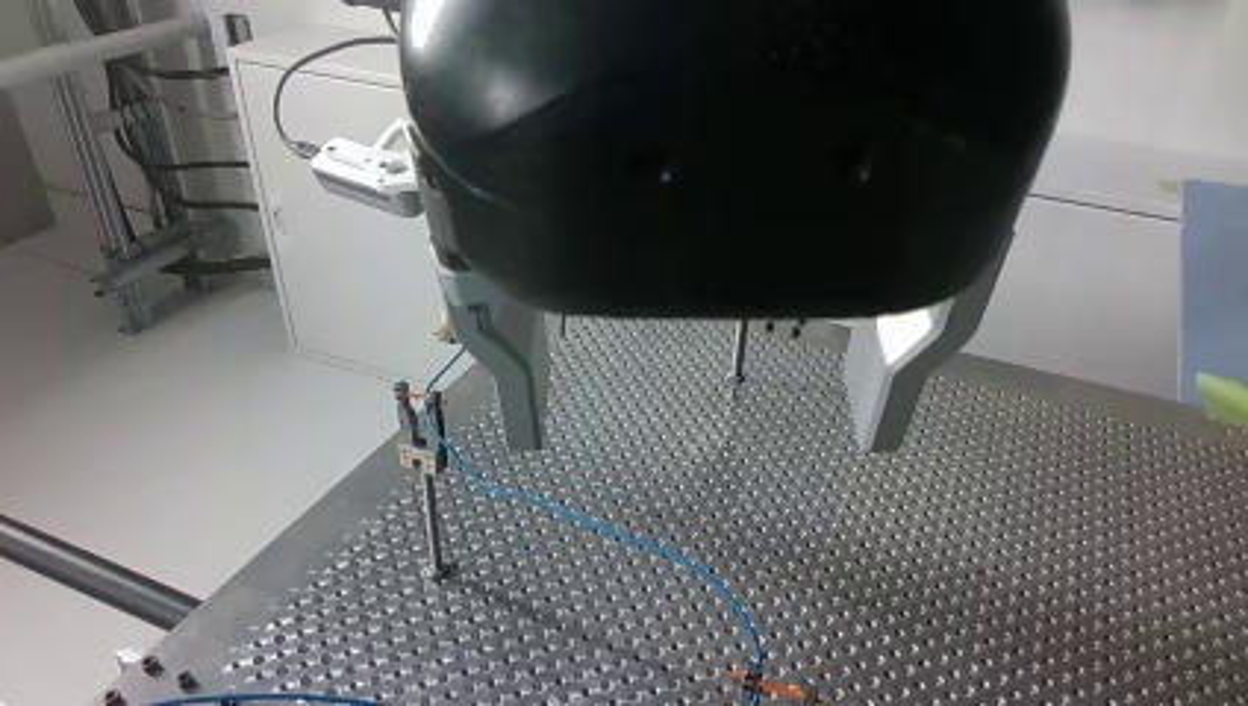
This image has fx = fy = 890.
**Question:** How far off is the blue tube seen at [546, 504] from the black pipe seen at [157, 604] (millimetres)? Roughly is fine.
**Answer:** 300 millimeters

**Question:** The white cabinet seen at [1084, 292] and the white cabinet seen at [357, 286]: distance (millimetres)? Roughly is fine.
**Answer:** 1432 millimeters

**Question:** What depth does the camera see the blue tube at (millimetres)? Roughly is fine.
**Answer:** 726 millimeters

